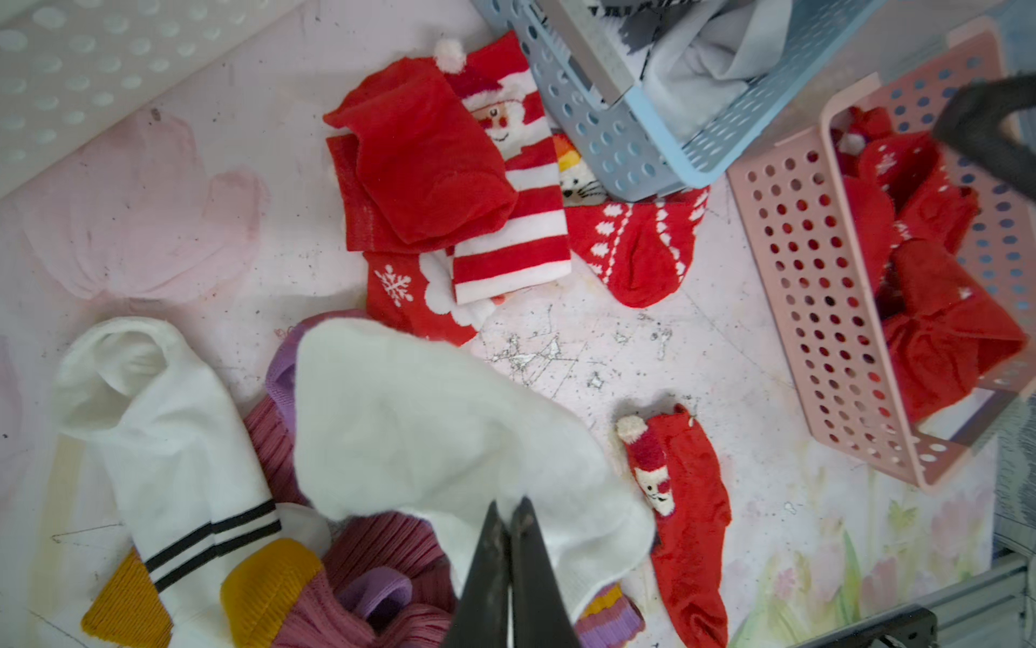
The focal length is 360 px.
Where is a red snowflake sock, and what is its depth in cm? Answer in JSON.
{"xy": [631, 239], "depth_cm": 26.7}
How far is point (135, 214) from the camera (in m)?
0.20
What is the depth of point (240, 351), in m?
0.22
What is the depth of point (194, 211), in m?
0.21
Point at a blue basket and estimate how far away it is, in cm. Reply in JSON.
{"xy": [624, 140], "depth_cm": 22.0}
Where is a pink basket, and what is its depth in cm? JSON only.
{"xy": [785, 183], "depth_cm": 26.9}
